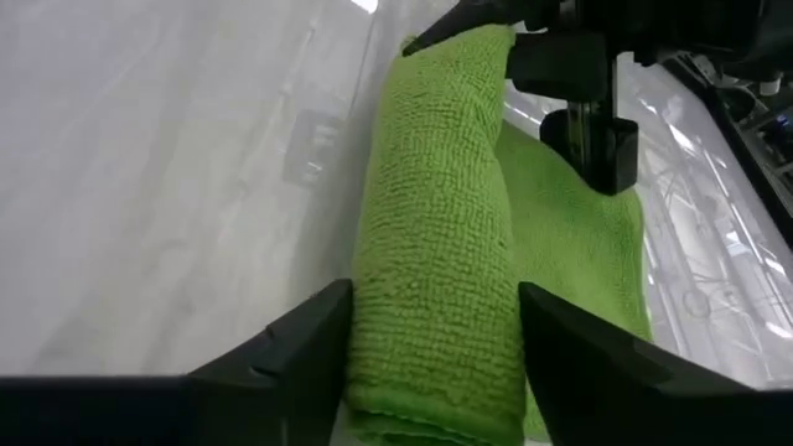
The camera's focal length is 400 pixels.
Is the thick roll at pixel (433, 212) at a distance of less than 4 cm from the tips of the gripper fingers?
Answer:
yes
